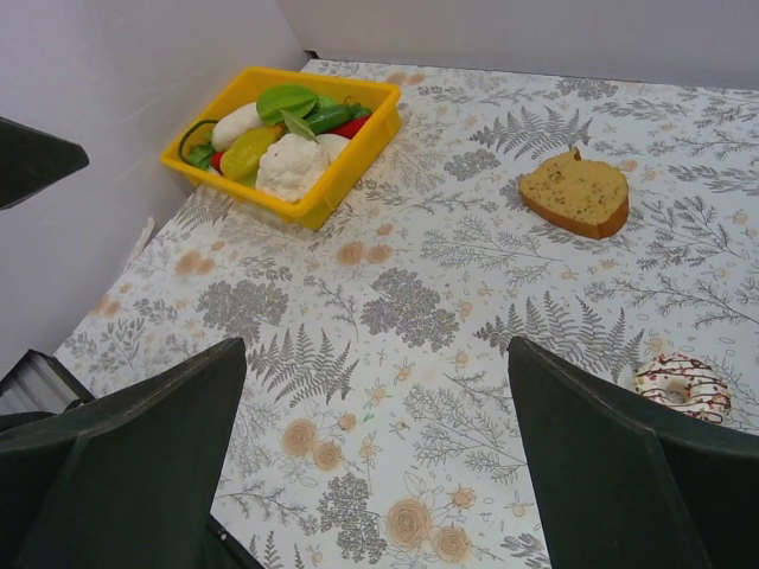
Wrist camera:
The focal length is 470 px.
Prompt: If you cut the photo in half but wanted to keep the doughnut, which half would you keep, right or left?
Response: right

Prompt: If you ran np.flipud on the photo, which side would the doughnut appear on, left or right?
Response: right

